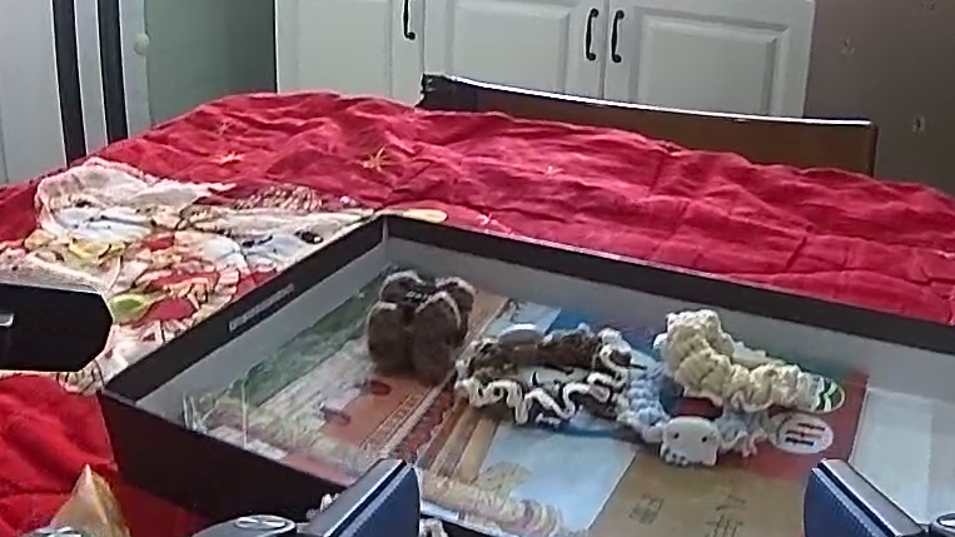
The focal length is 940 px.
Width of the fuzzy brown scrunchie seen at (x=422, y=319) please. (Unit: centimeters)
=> It measures about 5 cm.
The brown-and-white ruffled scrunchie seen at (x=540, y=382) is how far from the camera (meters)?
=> Roughly 0.41 m.
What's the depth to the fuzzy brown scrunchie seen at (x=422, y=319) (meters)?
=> Estimated at 0.40 m.
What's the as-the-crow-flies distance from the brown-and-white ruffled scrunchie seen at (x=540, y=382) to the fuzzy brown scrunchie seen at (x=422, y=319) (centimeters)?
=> Approximately 6 cm.
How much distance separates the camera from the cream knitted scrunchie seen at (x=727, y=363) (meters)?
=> I'd estimate 0.37 m.
